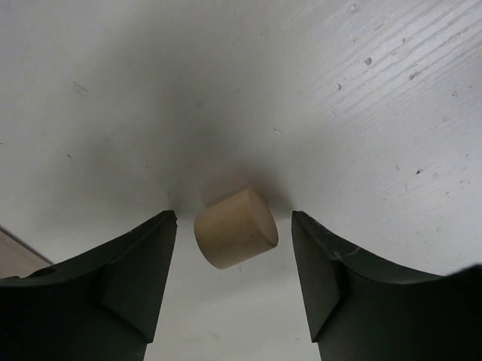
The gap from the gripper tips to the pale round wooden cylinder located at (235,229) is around 1.0 in.
